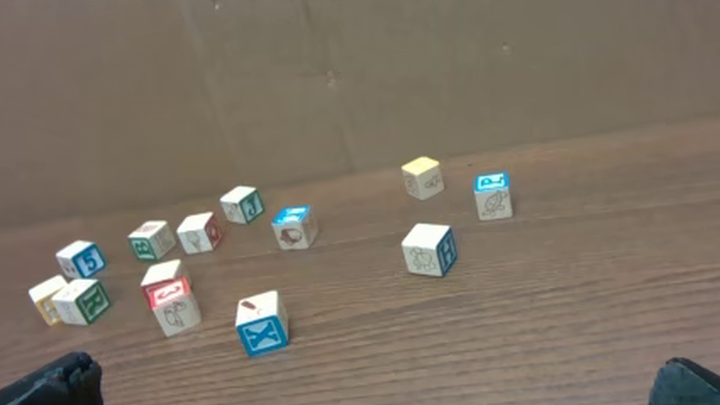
true distance the point at (578, 277) to the point at (144, 221) (m): 0.525
far object the point at (4, 65) vs the point at (387, 261): point at (4, 65)
the point at (231, 0) → the point at (302, 119) length (m): 0.149
the point at (4, 65) to the point at (549, 234) straight line (m): 0.674
closer to camera (the point at (578, 277) vs the point at (302, 119)): point at (578, 277)
the point at (231, 0) depth (from camera) (m): 0.591
measured depth of the point at (144, 221) (m): 0.698
